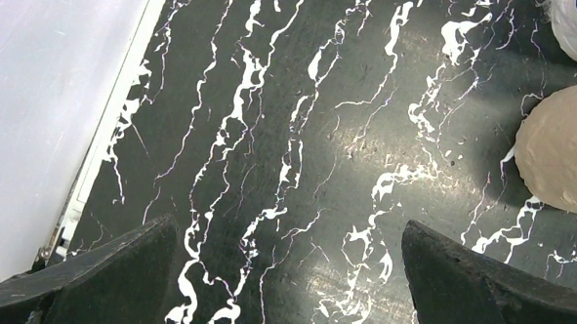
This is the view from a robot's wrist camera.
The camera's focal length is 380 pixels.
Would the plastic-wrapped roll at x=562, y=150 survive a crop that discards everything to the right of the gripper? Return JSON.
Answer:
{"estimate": "no"}
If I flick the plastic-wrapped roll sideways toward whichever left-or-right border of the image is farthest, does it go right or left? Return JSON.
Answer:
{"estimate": "left"}
